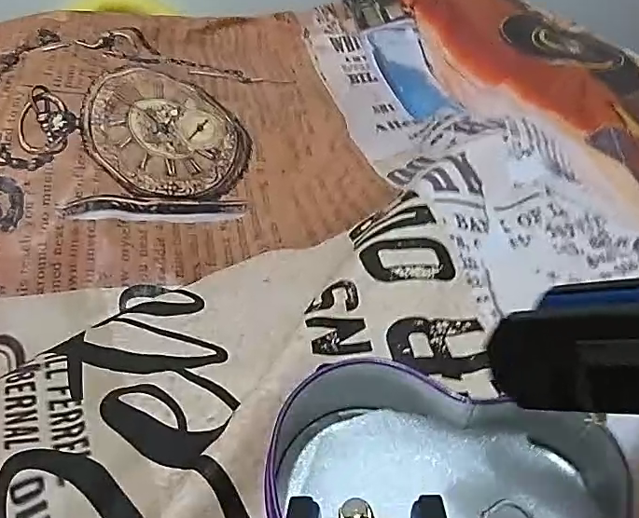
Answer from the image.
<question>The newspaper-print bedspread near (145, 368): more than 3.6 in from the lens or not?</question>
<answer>Yes</answer>
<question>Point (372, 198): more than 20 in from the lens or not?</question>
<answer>No</answer>
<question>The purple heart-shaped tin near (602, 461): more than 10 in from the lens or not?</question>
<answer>No</answer>
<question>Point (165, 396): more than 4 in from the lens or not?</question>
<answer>Yes</answer>
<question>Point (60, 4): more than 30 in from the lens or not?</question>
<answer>Yes</answer>
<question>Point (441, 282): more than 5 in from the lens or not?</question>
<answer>Yes</answer>
